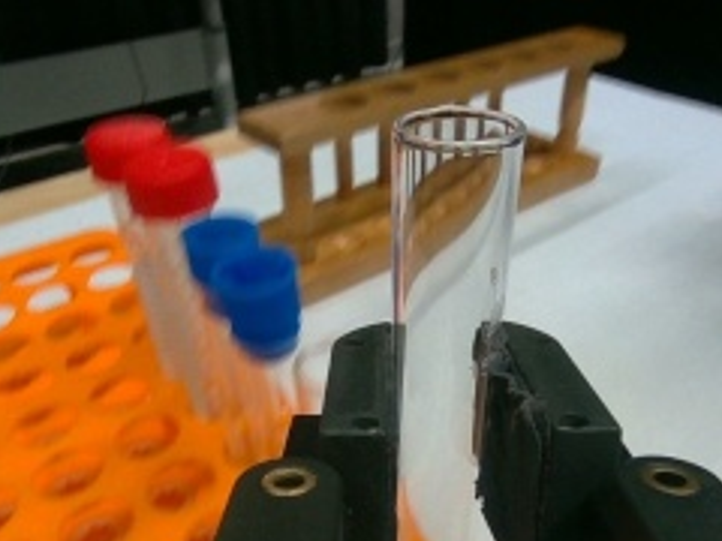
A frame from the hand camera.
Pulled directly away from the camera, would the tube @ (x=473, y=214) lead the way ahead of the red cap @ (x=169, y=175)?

no

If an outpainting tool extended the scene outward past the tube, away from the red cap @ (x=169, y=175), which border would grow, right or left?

right

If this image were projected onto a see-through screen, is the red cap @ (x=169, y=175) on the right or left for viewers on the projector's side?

left

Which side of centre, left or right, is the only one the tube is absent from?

left

